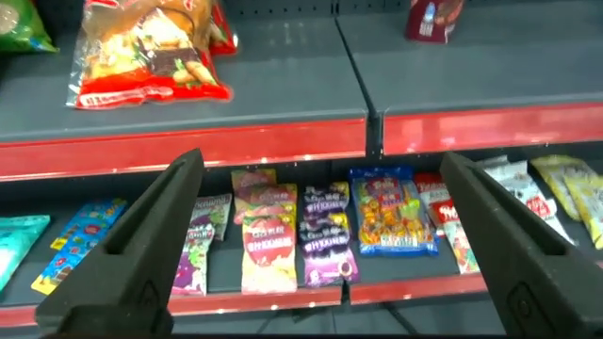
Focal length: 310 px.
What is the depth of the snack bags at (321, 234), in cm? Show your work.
True size ~ 10.9 cm
Endpoints: (299, 237), (350, 232)
Size in pixels = sqrt((350 - 299)**2 + (237 - 232)**2) = 51 px
Depth = focal length * true size / size in pixels = 310 * 10.9 / 51 = 66.3 cm
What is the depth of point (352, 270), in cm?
61.2
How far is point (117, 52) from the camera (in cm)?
33.2
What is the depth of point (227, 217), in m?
0.71
